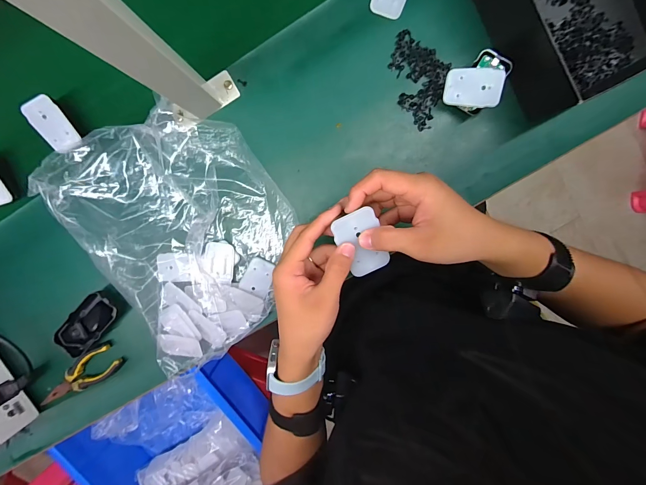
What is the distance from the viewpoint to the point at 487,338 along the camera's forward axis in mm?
290

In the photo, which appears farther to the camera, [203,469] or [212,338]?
[203,469]

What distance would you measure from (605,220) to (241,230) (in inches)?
55.66

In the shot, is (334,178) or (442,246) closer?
(442,246)

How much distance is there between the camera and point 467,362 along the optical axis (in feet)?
0.927

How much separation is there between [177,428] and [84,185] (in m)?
0.688

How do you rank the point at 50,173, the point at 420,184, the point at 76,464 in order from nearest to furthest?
the point at 420,184
the point at 50,173
the point at 76,464

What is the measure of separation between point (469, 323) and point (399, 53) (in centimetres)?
35.7

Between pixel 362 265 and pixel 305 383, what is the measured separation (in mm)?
148

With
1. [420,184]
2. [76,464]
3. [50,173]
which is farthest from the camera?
[76,464]

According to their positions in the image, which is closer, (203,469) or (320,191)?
(320,191)

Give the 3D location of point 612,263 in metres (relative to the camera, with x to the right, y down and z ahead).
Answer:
(0.317, 0.023, 0.327)

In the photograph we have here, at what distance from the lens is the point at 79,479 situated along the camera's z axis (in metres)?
0.667

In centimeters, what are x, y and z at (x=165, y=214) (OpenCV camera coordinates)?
(-23.3, -4.1, 44.2)

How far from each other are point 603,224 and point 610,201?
0.093 m

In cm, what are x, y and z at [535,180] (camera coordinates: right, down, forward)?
(79.7, -23.2, 112.0)

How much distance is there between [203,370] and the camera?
645 millimetres

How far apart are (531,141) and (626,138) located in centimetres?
114.2

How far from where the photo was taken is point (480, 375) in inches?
10.48

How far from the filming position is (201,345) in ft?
1.520

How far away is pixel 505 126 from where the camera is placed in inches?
16.60

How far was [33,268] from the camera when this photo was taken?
1.653 ft

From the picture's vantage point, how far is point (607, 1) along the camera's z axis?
0.395m
